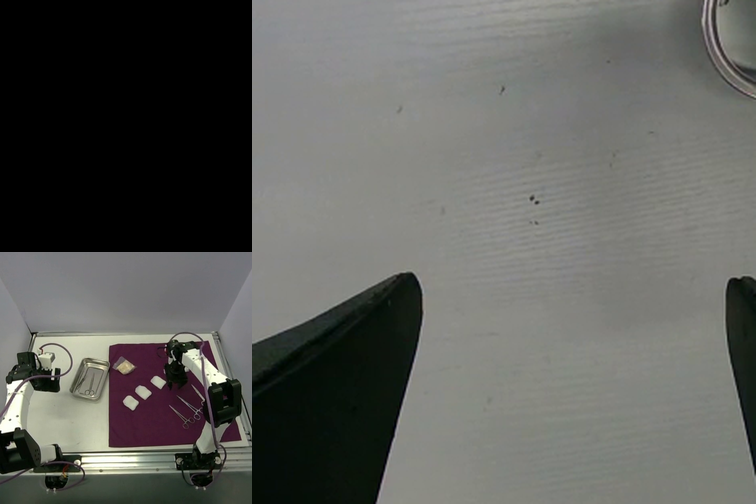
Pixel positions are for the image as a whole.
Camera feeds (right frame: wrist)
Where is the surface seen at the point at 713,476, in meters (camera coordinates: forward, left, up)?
(0.329, -0.111, -0.119)

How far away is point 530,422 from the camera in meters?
0.330

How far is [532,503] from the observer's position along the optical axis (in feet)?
1.143

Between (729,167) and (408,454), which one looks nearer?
(729,167)

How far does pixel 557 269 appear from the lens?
29.7 cm

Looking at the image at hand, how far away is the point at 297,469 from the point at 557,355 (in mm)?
224

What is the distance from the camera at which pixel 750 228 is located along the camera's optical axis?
0.277 m

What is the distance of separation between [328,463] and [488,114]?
0.193m

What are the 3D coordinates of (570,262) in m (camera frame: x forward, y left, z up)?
(0.295, -0.031, -0.005)

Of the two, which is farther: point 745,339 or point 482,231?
point 482,231

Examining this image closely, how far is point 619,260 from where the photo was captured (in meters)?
0.291

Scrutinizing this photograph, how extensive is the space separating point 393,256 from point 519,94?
9.6cm

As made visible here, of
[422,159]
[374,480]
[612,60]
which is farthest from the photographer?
[422,159]

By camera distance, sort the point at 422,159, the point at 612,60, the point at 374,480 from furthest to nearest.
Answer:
the point at 422,159
the point at 612,60
the point at 374,480

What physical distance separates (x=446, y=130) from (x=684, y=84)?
105 millimetres

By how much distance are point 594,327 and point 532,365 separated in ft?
0.123

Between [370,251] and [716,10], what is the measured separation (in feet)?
0.615

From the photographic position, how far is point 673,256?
28.7 cm

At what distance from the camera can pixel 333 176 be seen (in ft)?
0.962

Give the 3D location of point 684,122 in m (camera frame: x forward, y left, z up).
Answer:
(0.264, -0.078, 0.056)

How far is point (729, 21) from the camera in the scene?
24.6 cm

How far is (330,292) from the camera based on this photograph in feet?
1.034

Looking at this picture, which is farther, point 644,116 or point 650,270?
point 650,270
